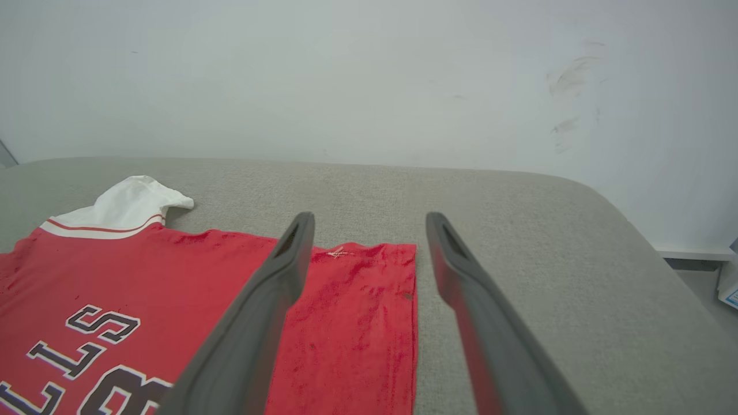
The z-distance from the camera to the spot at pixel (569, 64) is 18.5 in.
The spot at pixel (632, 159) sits 21.5 in from the camera.
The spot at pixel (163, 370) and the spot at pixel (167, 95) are 24.0 in apart.
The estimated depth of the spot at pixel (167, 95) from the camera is 23.5 in.
